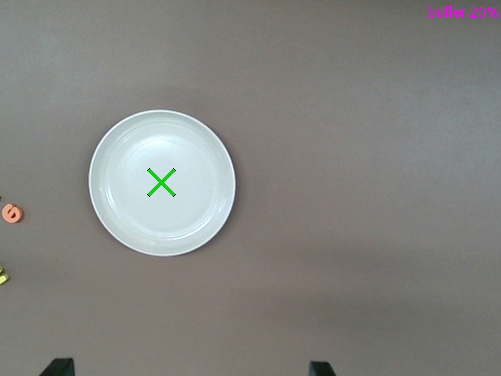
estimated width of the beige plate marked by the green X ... 0.203 m
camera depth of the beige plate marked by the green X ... 0.559 m
